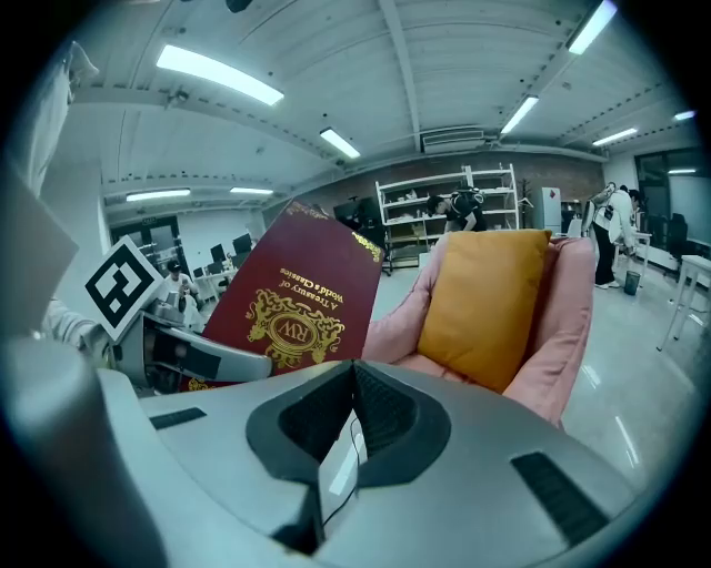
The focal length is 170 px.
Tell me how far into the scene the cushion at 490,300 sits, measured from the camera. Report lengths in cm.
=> 41.9 cm.
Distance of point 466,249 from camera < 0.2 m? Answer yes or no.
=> No.
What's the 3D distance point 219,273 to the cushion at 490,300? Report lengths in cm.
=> 397.5 cm.
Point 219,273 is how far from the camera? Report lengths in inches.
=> 111.9 in.
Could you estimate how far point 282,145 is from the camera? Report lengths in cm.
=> 244.7 cm.
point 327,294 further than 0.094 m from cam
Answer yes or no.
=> Yes.
